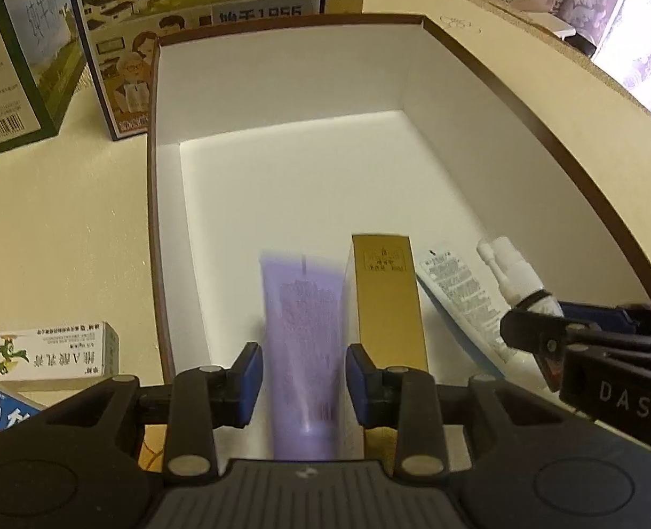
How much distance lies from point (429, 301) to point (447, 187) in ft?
0.401

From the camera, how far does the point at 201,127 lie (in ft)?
1.140

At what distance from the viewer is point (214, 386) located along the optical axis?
0.104 m

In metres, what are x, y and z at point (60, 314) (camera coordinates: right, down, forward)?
(-0.201, 0.039, 0.253)

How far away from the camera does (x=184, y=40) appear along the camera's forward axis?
270 mm

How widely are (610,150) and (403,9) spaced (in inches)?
16.70

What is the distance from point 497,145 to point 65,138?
0.432m

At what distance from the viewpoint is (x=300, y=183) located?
0.336 m

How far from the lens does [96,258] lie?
0.927 feet

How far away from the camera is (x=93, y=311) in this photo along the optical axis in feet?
0.847

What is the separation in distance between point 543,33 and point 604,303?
28.75 inches

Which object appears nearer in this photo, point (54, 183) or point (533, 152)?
point (533, 152)

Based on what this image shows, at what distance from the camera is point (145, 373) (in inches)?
9.39

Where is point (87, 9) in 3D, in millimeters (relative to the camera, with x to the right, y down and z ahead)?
(-193, -210, 233)

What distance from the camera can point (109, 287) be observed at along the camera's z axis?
27.0 centimetres

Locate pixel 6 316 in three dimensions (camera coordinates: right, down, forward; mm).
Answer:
(-257, 45, 245)

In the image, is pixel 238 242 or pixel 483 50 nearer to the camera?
pixel 238 242

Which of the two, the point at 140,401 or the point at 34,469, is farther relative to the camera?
the point at 140,401

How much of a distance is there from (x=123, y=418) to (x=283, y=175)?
0.289m

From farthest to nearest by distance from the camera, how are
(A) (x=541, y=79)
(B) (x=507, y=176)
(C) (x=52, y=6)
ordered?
(A) (x=541, y=79), (C) (x=52, y=6), (B) (x=507, y=176)

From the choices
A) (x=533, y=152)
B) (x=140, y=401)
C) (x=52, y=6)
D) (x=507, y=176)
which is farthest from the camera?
(x=52, y=6)

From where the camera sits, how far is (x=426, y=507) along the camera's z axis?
0.051 metres

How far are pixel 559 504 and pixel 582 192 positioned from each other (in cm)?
22.2
